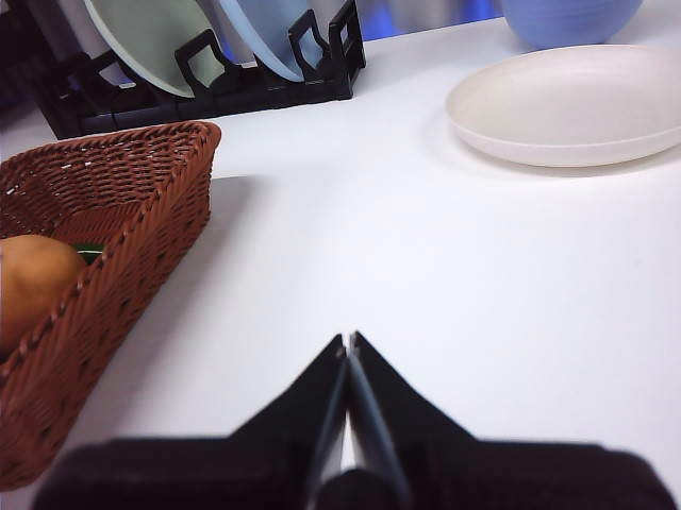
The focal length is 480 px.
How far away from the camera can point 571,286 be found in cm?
25.6

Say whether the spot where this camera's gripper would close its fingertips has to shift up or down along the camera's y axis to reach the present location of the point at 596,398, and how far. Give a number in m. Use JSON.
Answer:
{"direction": "down", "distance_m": 0.032}

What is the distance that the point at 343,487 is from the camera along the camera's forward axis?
85mm

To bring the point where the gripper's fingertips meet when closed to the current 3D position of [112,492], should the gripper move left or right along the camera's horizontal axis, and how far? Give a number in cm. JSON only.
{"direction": "left", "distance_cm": 2.7}

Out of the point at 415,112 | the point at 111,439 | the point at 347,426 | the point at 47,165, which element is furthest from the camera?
the point at 415,112

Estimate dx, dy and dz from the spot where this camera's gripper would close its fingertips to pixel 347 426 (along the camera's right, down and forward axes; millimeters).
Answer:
(-1, 17, 5)

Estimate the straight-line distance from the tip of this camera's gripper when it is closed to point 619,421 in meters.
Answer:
0.137

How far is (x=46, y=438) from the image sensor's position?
0.726ft

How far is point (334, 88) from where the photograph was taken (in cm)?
53.8

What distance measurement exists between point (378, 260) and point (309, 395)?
0.213 m

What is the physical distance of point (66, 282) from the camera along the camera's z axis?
0.835 feet

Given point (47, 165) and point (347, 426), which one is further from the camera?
point (47, 165)

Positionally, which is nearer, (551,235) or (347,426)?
(347,426)

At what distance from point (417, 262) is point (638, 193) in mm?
150

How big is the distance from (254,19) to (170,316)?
13.77 inches

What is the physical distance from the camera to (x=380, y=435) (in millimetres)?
84

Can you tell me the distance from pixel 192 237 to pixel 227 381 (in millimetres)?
137

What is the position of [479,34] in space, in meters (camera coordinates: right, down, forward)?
(0.171, -0.288, 0.633)

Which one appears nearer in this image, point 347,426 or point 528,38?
point 347,426

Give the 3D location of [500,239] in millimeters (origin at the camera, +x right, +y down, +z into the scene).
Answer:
(94, -9, 297)

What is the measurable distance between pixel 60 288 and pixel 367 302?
0.164 m

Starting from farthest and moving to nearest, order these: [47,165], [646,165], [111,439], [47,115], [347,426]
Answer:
[47,115] → [47,165] → [646,165] → [111,439] → [347,426]

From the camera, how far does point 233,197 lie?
399 mm

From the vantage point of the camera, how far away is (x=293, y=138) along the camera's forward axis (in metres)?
0.470

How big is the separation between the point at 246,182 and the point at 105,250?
0.185 meters

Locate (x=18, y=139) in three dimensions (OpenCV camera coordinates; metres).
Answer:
(-0.429, -0.148, 0.624)

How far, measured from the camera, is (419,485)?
62 mm
